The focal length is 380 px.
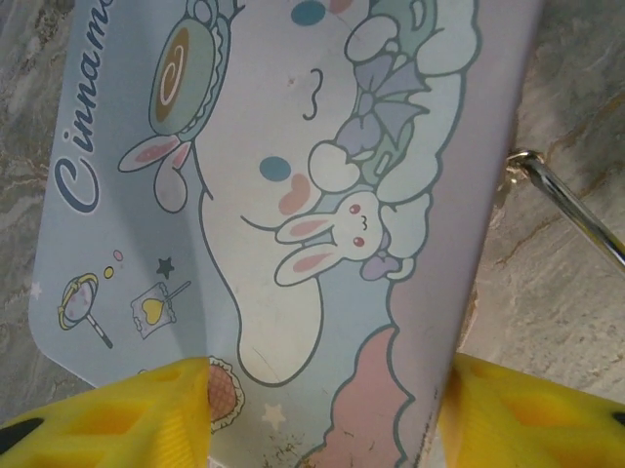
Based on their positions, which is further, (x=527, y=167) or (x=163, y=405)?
(x=527, y=167)

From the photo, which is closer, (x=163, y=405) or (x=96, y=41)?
(x=163, y=405)

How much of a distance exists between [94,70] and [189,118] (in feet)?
0.132

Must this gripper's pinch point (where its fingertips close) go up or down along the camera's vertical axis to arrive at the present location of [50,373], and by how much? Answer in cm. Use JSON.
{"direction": "down", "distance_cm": 5.4}

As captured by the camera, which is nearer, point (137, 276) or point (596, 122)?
point (137, 276)

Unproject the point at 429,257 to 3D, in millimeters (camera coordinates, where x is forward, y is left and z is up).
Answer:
(70, -21, -4)

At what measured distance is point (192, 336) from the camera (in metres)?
0.092

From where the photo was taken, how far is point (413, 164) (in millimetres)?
71

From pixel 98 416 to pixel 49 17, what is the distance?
0.932 feet

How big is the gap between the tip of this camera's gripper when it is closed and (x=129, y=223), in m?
0.064

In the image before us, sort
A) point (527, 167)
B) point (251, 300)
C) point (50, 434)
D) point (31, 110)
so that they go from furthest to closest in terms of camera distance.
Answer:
point (31, 110) > point (527, 167) > point (251, 300) > point (50, 434)

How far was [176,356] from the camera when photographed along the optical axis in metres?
0.094

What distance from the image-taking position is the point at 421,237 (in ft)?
0.233

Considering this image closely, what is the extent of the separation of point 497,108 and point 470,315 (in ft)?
0.296

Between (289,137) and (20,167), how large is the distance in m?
0.267

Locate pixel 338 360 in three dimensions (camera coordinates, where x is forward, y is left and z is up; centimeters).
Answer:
(7.7, -0.4, -2.5)

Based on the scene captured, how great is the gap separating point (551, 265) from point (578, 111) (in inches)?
2.01

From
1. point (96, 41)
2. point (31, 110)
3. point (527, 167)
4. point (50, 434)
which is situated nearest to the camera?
point (50, 434)

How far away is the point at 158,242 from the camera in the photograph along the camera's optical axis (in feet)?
0.318

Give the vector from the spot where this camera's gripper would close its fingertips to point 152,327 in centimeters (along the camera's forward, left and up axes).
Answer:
(0.5, 4.4, 1.1)

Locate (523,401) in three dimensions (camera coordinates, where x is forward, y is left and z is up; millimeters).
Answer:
(69, -38, -30)

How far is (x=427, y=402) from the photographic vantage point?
71mm

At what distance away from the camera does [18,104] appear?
262 millimetres

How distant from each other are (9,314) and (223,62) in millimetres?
277

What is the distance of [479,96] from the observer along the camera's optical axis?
6.7 centimetres

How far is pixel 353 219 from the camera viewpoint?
0.076 metres

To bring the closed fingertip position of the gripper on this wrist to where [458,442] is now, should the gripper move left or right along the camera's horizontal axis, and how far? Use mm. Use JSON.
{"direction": "right", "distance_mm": 28}
